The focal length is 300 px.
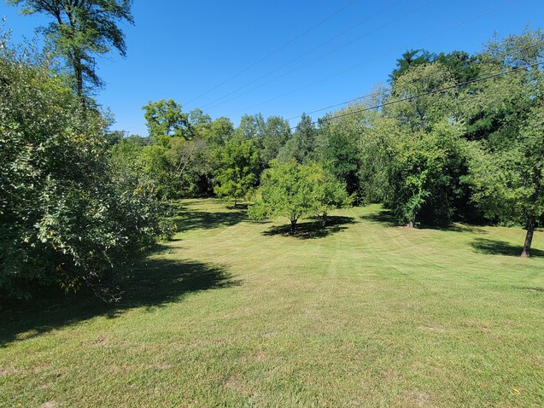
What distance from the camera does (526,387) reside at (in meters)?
3.09

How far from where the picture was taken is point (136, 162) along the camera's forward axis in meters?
8.38

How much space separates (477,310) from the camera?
5591 millimetres

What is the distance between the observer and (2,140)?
5.42 metres

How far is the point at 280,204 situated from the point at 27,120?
48.5ft

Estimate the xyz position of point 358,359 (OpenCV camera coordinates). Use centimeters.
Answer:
(116, 208, 388)

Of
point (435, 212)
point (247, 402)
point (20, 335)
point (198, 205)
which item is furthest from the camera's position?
point (198, 205)

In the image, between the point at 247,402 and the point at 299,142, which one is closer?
the point at 247,402

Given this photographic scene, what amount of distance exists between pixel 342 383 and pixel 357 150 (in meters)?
30.5

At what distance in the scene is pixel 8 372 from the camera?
371 cm

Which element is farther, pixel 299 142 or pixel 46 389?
pixel 299 142

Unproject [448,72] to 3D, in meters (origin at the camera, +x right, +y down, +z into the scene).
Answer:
(15.48, -11.51, 25.31)

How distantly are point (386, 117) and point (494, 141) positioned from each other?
30.7 ft

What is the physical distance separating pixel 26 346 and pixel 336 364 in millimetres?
4464

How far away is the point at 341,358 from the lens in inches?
154

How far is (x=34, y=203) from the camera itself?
5597mm

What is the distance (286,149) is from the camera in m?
57.5

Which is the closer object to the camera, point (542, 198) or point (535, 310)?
point (535, 310)

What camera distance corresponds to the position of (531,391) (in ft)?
9.91

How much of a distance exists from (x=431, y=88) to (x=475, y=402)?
94.7 ft

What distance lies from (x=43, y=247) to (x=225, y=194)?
2467 cm

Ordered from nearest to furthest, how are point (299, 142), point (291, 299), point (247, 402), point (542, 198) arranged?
point (247, 402) < point (291, 299) < point (542, 198) < point (299, 142)

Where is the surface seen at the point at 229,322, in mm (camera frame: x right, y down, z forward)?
(-774, 2186, 5513)
